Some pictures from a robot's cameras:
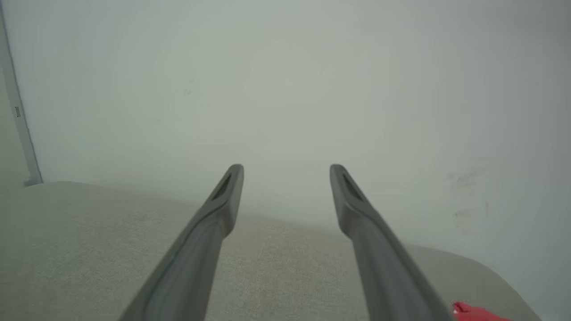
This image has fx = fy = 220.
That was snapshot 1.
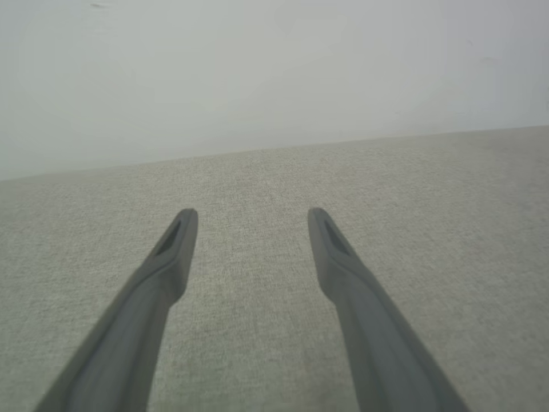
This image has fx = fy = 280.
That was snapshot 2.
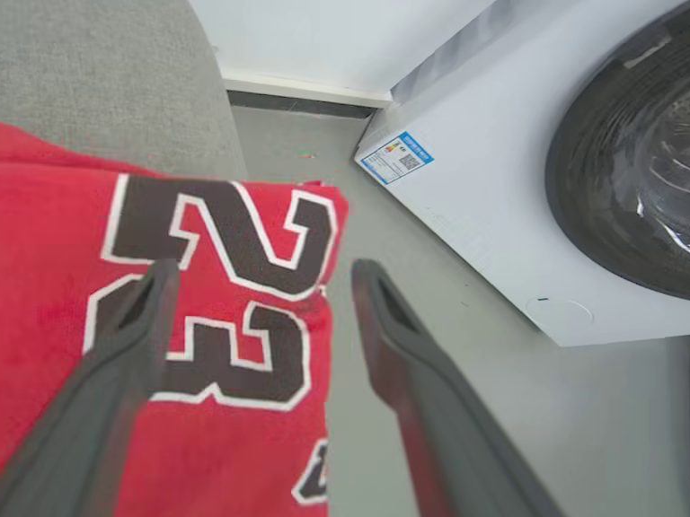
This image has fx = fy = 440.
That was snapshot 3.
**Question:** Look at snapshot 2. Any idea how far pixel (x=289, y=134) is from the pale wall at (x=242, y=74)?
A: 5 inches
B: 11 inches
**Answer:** A

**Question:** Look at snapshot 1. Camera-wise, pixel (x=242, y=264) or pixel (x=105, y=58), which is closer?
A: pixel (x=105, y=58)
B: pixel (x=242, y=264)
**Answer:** B

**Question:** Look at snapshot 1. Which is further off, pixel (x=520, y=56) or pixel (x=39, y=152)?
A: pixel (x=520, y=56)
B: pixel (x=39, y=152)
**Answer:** B

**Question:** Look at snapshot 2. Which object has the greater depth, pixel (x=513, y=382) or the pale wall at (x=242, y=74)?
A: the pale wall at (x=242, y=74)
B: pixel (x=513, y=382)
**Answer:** A

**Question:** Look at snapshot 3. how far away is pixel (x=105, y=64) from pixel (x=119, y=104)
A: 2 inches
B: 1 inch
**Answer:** B

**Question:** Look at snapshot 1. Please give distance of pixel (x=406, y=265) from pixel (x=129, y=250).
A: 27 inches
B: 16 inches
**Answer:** B

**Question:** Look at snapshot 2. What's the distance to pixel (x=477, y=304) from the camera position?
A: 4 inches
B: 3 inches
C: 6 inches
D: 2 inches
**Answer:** C

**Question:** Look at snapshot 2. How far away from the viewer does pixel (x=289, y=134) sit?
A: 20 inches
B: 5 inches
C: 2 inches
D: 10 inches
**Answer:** A

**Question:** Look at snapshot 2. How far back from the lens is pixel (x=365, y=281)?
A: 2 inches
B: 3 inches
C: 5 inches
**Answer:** B

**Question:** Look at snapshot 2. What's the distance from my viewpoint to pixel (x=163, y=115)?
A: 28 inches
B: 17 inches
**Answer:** B

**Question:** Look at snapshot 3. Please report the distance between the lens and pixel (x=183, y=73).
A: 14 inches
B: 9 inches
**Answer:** B

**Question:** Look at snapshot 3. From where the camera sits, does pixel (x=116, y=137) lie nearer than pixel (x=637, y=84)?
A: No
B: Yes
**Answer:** B

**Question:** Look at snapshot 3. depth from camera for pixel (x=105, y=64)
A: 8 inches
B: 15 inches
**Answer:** A

